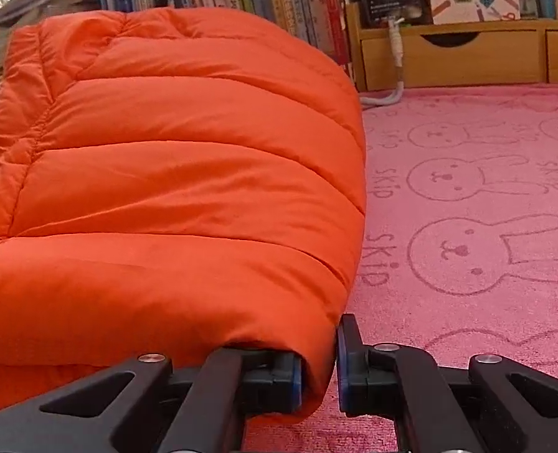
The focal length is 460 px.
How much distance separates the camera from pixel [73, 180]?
Approximately 0.175 metres.

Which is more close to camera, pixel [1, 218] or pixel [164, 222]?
Pixel [164, 222].

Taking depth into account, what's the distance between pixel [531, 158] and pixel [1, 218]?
Approximately 0.367 metres.

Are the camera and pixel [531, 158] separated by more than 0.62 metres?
No.

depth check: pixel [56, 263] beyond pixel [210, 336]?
Yes.

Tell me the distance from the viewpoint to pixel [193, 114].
Approximately 0.196 metres.

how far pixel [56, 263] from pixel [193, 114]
Approximately 0.091 metres.

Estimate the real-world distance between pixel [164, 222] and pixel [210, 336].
Approximately 0.053 metres.

